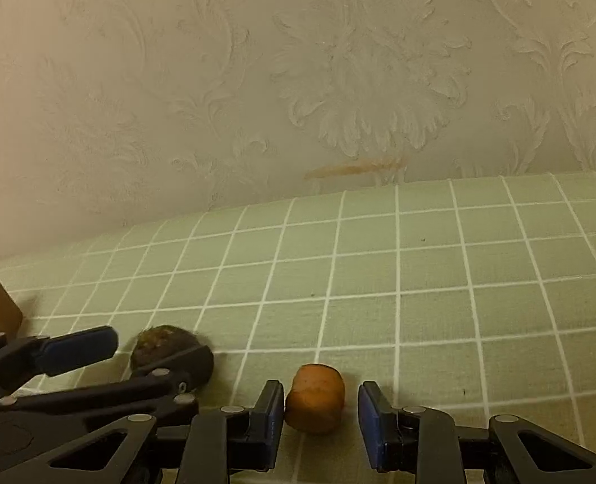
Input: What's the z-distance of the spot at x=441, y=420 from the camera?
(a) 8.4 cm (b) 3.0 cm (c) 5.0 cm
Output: a
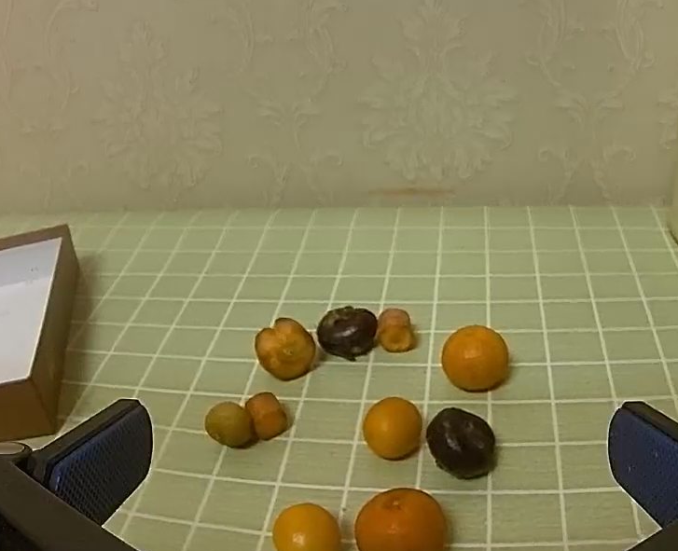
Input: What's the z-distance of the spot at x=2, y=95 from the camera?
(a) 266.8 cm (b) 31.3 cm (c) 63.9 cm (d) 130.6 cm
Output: c
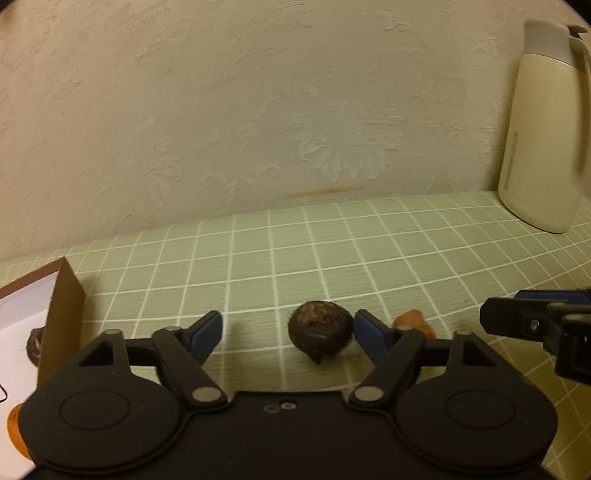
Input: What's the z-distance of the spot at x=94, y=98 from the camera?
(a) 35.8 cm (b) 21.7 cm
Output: b
